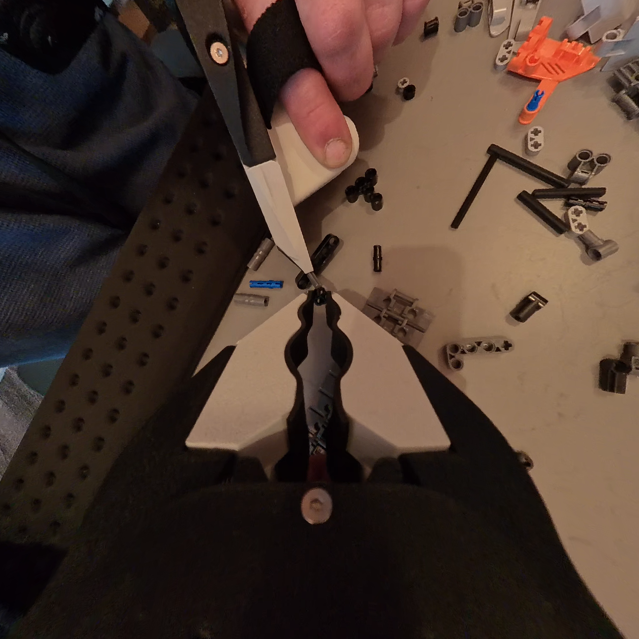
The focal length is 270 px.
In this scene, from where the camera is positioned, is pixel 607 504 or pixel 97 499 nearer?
pixel 97 499

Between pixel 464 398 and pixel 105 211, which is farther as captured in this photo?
pixel 105 211

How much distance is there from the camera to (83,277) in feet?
0.725

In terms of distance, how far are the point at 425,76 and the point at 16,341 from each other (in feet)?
1.154

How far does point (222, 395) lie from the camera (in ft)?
0.248

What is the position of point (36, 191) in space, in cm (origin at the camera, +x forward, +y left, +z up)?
(18.8, 19.6, 8.9)

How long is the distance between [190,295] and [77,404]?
117mm

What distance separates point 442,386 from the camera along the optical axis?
7.9 centimetres

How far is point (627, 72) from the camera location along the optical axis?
0.140m

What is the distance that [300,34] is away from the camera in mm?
103

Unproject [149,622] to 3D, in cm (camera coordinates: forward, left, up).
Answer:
(3.7, 2.4, -4.2)

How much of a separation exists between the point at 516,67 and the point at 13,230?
332mm

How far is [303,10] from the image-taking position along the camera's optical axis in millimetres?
97

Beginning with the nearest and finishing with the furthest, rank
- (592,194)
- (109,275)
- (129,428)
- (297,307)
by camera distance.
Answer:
1. (297,307)
2. (592,194)
3. (129,428)
4. (109,275)

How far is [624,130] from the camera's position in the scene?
0.142 m

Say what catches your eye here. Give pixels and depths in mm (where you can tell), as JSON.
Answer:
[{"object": "black perforated board", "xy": [121, 311], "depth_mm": 195}, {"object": "beam", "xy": [323, 251], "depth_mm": 173}, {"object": "grey table", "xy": [451, 284], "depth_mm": 156}, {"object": "small dark pin", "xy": [318, 297]}]

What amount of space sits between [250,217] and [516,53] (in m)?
0.183

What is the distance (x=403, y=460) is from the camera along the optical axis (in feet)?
0.202
